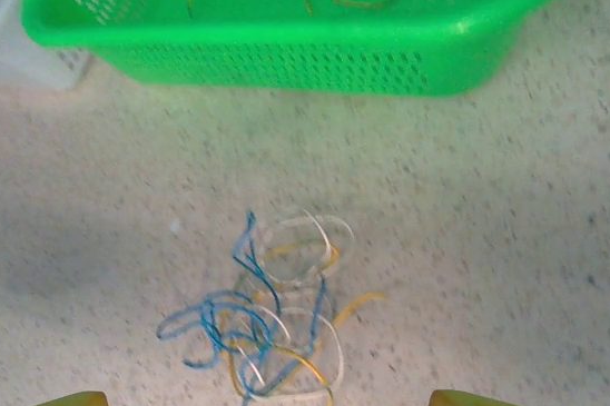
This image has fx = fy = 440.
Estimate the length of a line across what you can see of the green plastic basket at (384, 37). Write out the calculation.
Real size: about 30.9 cm
Opposite edges: (32, 38), (514, 38)
Size in pixels = 514 - 32 = 482 px
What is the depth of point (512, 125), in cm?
24.8
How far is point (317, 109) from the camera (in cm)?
30.7
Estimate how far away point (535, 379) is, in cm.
20.4
